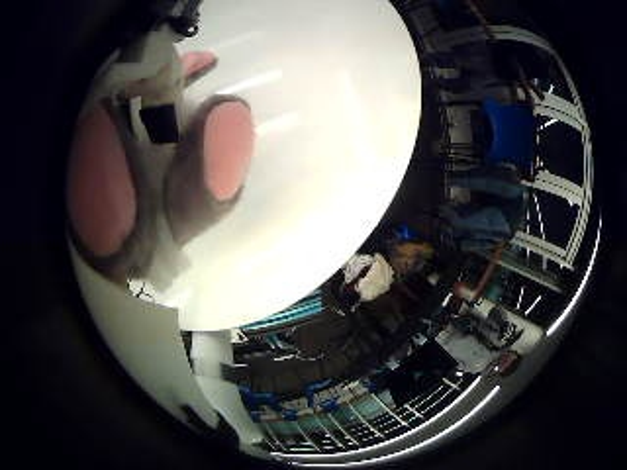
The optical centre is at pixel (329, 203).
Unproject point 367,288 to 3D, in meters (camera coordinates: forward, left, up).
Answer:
(1.006, -0.259, -0.686)

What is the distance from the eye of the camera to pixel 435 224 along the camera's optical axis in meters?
2.003

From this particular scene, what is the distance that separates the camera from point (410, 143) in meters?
0.269

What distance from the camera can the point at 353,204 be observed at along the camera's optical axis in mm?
239

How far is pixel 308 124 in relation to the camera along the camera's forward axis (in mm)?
177

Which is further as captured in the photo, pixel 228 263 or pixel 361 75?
pixel 361 75

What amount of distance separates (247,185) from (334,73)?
0.196 metres

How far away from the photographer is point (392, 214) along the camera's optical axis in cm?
143.4

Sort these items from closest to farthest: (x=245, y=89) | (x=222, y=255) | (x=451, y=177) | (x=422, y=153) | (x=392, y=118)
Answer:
1. (x=245, y=89)
2. (x=222, y=255)
3. (x=392, y=118)
4. (x=451, y=177)
5. (x=422, y=153)

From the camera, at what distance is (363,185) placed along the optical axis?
0.783ft

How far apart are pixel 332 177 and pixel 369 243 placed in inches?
48.64

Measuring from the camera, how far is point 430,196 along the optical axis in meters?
1.727

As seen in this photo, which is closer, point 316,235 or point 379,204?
point 316,235

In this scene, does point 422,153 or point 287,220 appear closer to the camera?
point 287,220

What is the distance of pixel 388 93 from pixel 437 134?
197.2 centimetres

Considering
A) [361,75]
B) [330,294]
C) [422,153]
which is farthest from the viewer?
[422,153]

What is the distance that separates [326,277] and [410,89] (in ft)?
1.359

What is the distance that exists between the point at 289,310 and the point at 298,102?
0.441 m

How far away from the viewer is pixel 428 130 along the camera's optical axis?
1.462 metres

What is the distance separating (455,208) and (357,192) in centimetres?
117.1

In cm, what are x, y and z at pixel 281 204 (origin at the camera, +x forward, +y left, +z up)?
(18.7, 6.9, -0.6)

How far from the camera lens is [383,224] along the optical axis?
4.574 feet

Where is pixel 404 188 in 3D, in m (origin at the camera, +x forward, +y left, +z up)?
(1.441, -0.740, 0.112)
